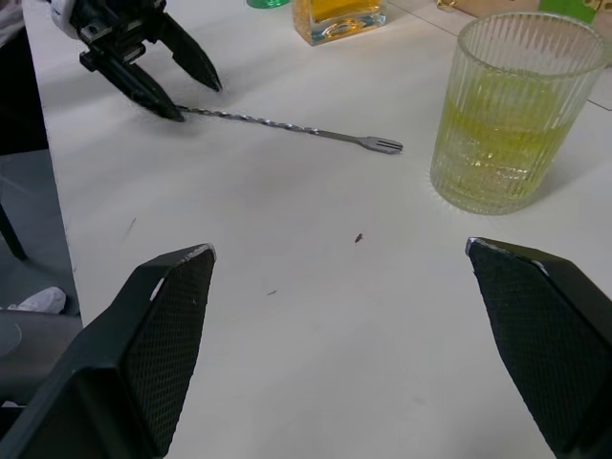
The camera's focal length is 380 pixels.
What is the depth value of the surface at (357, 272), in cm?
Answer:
Estimated at 22.1 cm.
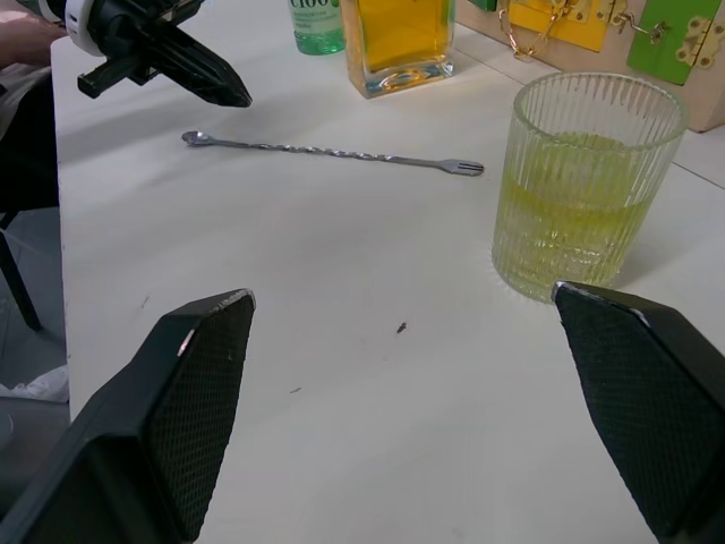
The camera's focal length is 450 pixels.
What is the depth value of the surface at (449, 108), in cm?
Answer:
Estimated at 38.7 cm.
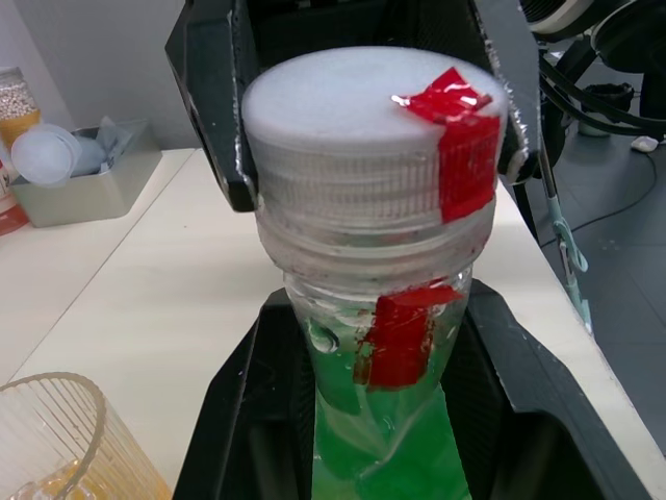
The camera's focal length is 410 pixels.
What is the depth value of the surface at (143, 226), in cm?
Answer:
Estimated at 45.5 cm.
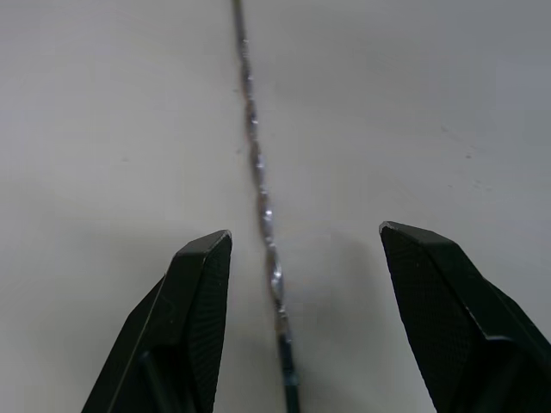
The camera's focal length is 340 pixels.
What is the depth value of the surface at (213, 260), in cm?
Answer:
Estimated at 7.7 cm.
